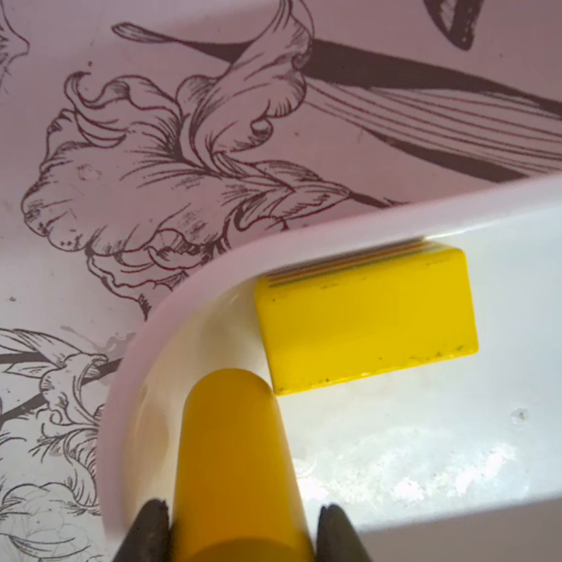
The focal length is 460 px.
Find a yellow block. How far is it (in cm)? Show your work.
Pixel: (370, 313)
Edges: (263, 336), (470, 292)
Span in pixels = sqrt((470 - 263)^2 + (336 - 292)^2) = 212 px
Actual span ≈ 5.7 cm
Depth = focal length * actual span / span in pixels = 460 * 5.7 / 212 = 12.4 cm
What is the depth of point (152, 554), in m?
0.079
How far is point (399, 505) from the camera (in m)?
0.167
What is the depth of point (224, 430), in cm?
11.1
